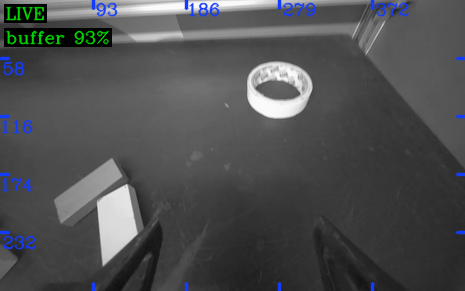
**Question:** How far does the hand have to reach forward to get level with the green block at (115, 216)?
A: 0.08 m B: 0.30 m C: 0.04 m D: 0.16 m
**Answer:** C

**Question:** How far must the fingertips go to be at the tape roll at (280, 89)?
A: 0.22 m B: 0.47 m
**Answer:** A

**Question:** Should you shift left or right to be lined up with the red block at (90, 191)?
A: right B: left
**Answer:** B

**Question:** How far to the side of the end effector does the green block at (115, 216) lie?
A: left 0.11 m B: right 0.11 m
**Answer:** A

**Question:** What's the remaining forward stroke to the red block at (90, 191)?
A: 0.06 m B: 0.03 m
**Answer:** A

